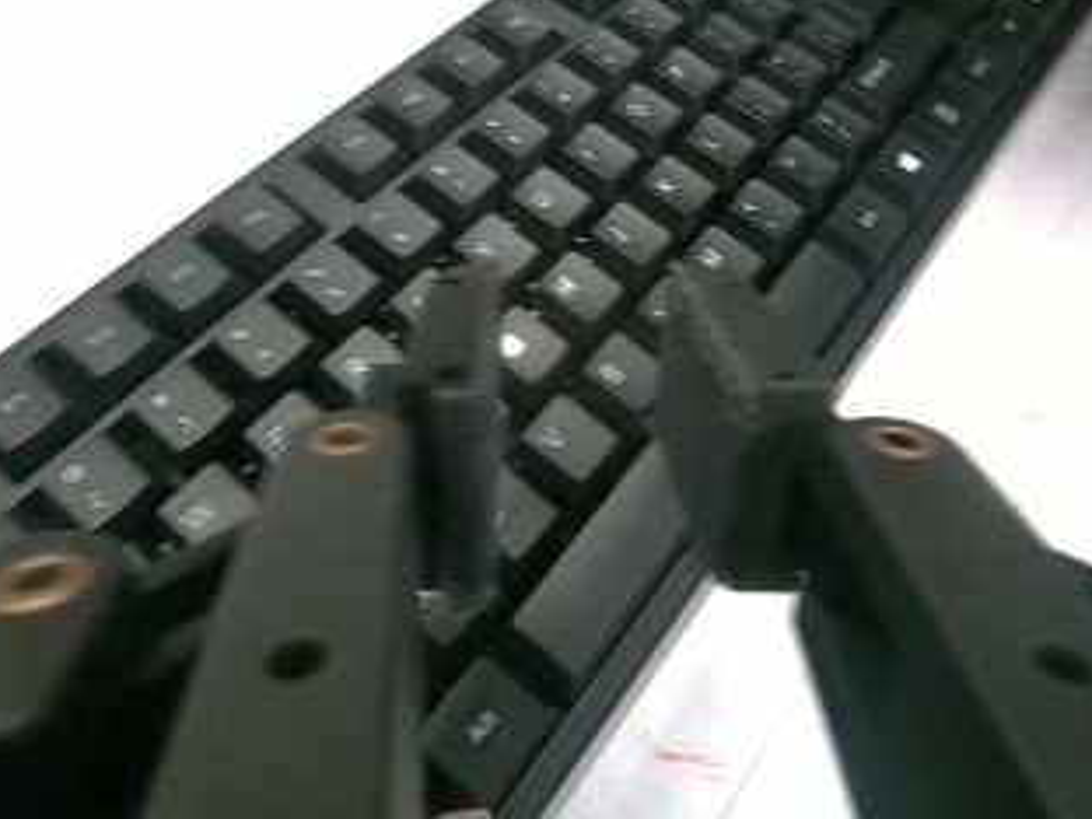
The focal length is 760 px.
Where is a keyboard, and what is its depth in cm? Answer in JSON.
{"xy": [736, 127], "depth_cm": 18.6}
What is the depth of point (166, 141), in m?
0.191
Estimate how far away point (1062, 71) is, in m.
0.238
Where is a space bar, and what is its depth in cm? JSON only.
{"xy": [572, 617], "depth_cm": 13.0}
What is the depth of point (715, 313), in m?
0.099
